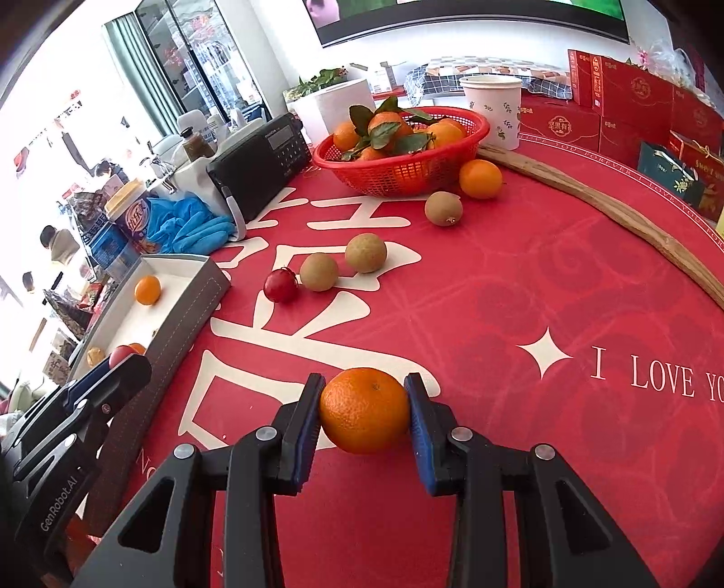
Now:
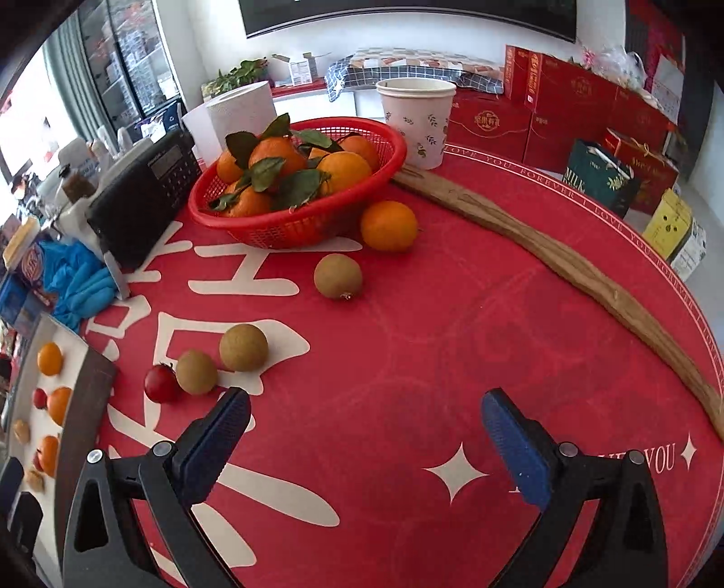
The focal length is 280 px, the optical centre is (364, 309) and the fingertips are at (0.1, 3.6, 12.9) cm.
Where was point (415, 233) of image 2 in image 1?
[501, 184]
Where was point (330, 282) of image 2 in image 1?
[438, 208]
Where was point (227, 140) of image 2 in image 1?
[350, 111]
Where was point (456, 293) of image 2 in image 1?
[535, 227]
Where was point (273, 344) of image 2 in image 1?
[390, 255]
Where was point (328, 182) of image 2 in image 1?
[434, 141]
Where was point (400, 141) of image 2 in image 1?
[484, 121]
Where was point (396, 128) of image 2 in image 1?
[479, 113]
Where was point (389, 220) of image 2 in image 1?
[481, 171]
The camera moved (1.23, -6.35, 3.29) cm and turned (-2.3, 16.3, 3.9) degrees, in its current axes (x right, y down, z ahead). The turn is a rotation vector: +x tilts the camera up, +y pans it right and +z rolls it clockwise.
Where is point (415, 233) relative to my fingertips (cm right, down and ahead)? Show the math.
Match in image 1: (501, 184)
Lens distortion: too large to triangulate
Estimated depth ≈ 16.7 cm
Right of the camera ≈ 3.1 cm
Down from the camera ≈ -4.7 cm
From the fingertips = (right, down, depth) − fingertips = (3.1, -4.7, 16.7) − (0.1, 3.6, 12.9) = (3.0, -8.3, 3.8) cm
Would the fingertips close on that exact spot? no
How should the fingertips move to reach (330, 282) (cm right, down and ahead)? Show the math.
Match in image 1: (438, 208)
Lens distortion: too large to triangulate
Estimated depth ≈ 15.1 cm
Right of the camera = (x − centre x) × depth ÷ focal length = (330 − 364) × 15.1 ÷ 280 = -1.8 cm
Down from the camera = (y − centre y) × depth ÷ focal length = (282 − 309) × 15.1 ÷ 280 = -1.5 cm
From the fingertips = (right, down, depth) − fingertips = (-1.8, -1.5, 15.1) − (0.1, 3.6, 12.9) = (-1.9, -5.1, 2.2) cm
Would the fingertips close on that exact spot? no
